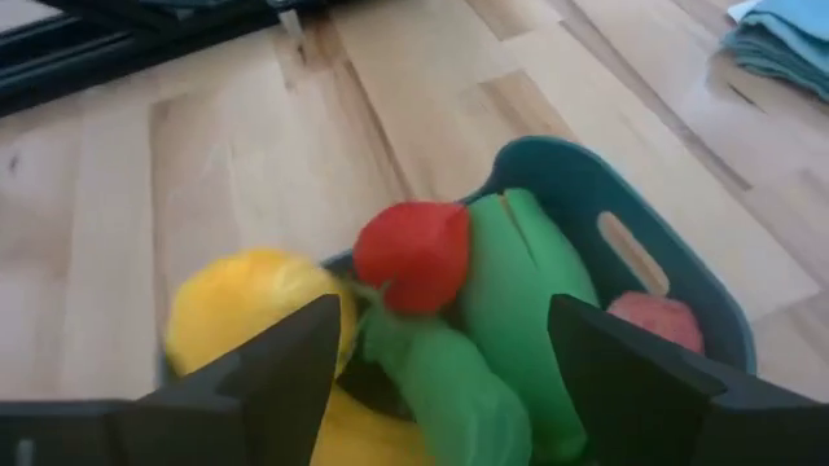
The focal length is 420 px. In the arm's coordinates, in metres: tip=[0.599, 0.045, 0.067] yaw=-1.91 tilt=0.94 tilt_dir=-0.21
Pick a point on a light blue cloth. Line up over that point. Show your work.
Light blue cloth: at (779, 39)
Where the gripper would land: (458, 341)
Offset right in the image ≈ 0.175 m
Offset up in the image ≈ 0.162 m
Image right, in the arm's axes = (cos(yaw), sin(yaw)) = (cos(-1.91), sin(-1.91)) = (-0.333, -0.943)
Image up, in the arm's axes = (-sin(yaw), cos(yaw)) = (0.943, -0.333)
Move = offset right * image right + offset up * image up = 0.175 * (-0.333, -0.943) + 0.162 * (0.943, -0.333) = (0.094, -0.219) m
Target = tip + move = (0.599, 0.045) + (0.094, -0.219) = (0.693, -0.174) m
Length of the move = sqrt(0.094^2 + (-0.219)^2) = 0.238 m
Already lined up (within 0.02 m)? 0.238 >= 0.02, so no
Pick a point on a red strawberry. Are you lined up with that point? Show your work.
Red strawberry: at (412, 240)
Where the gripper would land: (458, 341)
Offset right in the image ≈ -0.012 m
Offset up in the image ≈ 0.028 m
Image right, in the arm's axes = (cos(yaw), sin(yaw)) = (cos(-1.91), sin(-1.91)) = (-0.333, -0.943)
Image up, in the arm's axes = (-sin(yaw), cos(yaw)) = (0.943, -0.333)
Move = offset right * image right + offset up * image up = -0.012 * (-0.333, -0.943) + 0.028 * (0.943, -0.333) = (0.030, 0.002) m
Target = tip + move = (0.599, 0.045) + (0.030, 0.002) = (0.629, 0.047) m
Length of the move = sqrt(0.030^2 + 0.002^2) = 0.030 m
Lined up (within 0.02 m)? 0.030 >= 0.02, so no
